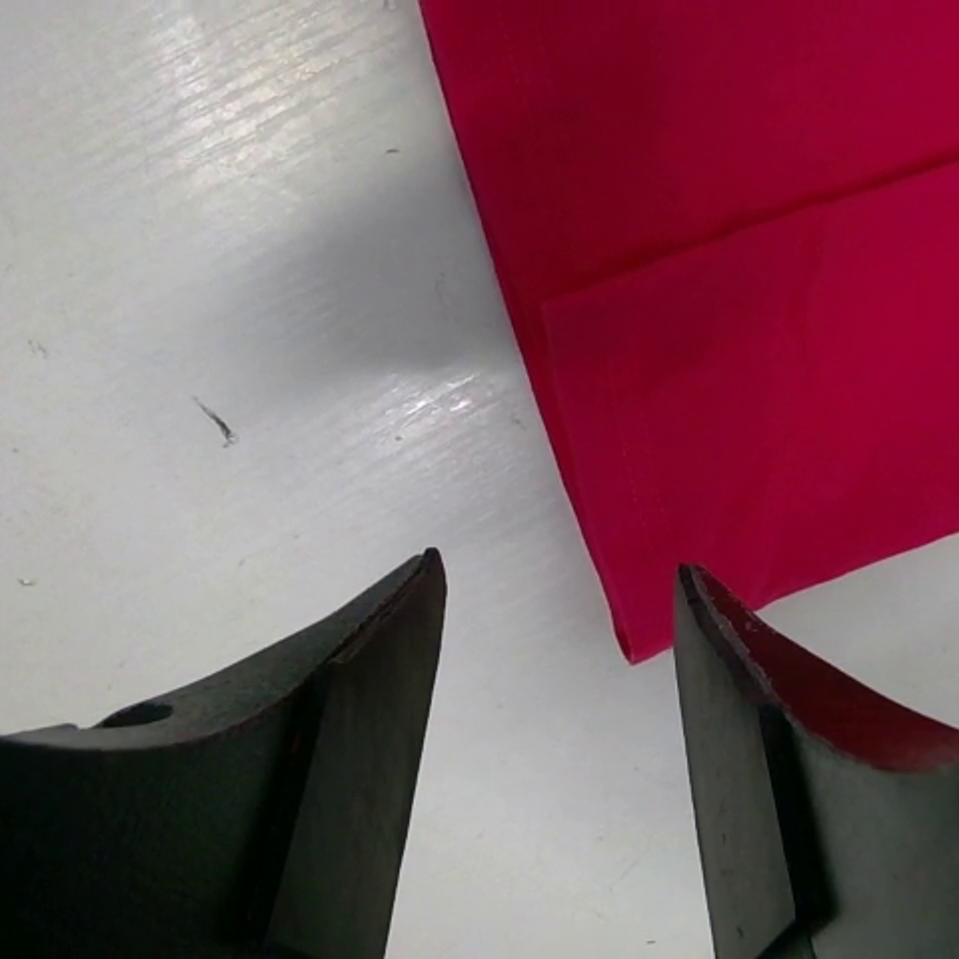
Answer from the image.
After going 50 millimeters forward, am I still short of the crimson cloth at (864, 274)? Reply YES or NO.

YES

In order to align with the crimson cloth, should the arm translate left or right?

right

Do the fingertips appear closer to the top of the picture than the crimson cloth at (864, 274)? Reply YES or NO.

NO

